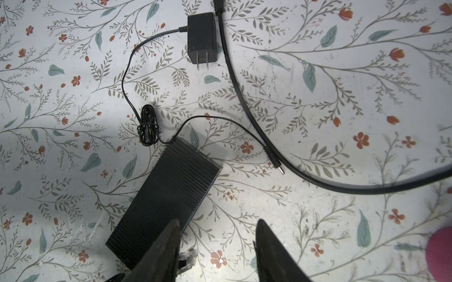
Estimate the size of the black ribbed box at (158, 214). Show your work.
Real size ≈ 14.0 cm
Edges: (126, 266), (198, 151)
Apparent size = sqrt((198 - 126)^2 + (266 - 151)^2) = 136 px
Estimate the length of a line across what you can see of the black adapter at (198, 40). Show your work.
Real size ≈ 3.6 cm
Edges: (187, 41), (215, 40)
Apparent size = sqrt((215 - 187)^2 + (41 - 40)^2) = 28 px
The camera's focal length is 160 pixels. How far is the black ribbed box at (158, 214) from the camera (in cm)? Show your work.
Depth = focal length * real size / apparent size = 160 * 14.0 / 136 = 16.5 cm
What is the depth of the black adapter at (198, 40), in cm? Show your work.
Depth = focal length * real size / apparent size = 160 * 3.6 / 28 = 20.6 cm
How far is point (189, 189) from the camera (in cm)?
17.3
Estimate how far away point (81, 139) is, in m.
0.23
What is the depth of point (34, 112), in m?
0.25
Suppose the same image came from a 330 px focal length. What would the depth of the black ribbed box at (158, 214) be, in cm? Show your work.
Depth = focal length * real size / apparent size = 330 * 14.0 / 136 = 34.0 cm
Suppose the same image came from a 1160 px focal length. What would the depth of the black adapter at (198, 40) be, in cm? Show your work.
Depth = focal length * real size / apparent size = 1160 * 3.6 / 28 = 149.1 cm
